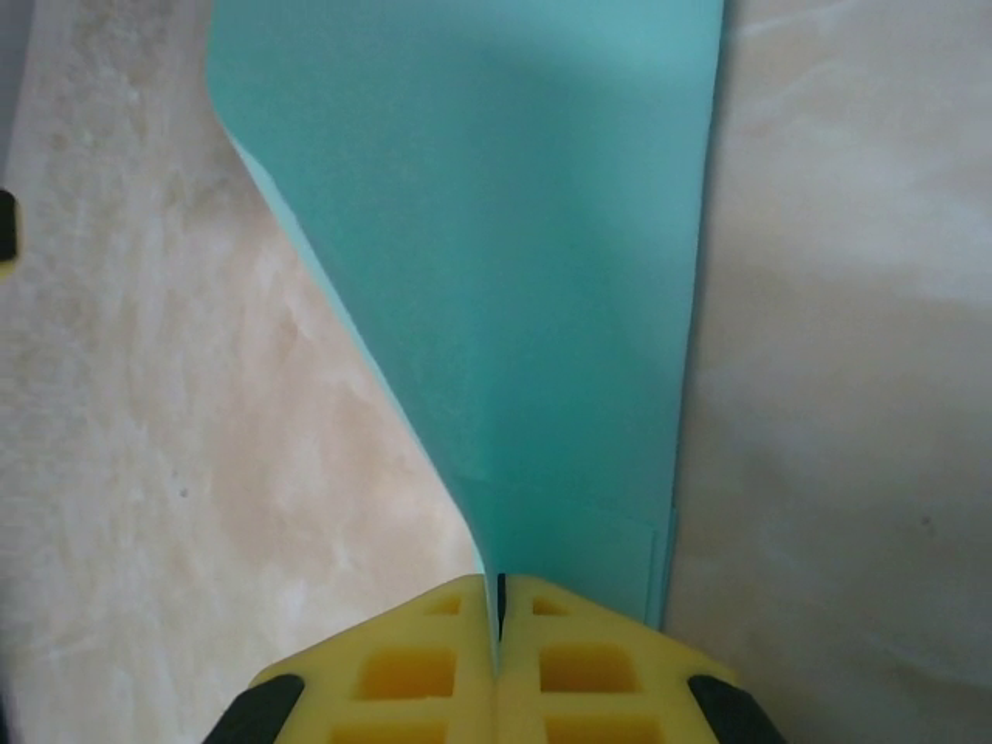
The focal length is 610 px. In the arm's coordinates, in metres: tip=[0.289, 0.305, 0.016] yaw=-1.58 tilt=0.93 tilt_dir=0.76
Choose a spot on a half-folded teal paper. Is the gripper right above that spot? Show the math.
Half-folded teal paper: at (513, 233)
Spot straight below the gripper: (528, 602)
Gap right in the picture ≈ 0.011 m (measured parallel to the ground, though from here the point appears left of the landing spot)
Gap up in the picture ≈ 0.054 m
Picture right, in the arm's axes = (cos(yaw), sin(yaw)) = (cos(-1.58), sin(-1.58)) = (-0.009, -1.000)
Picture up, in the arm's axes = (-sin(yaw), cos(yaw)) = (1.000, -0.009)
Move = gap right * picture right + gap up * picture up = 0.011 * (-0.009, -1.000) + 0.054 * (1.000, -0.009) = (0.054, -0.011) m
New position = tip + move = (0.289, 0.305) + (0.054, -0.011) = (0.343, 0.294) m
Length of the move = sqrt(0.054^2 + (-0.011)^2) = 0.055 m
Lined up (within 0.02 m)? 0.055 >= 0.02, so no
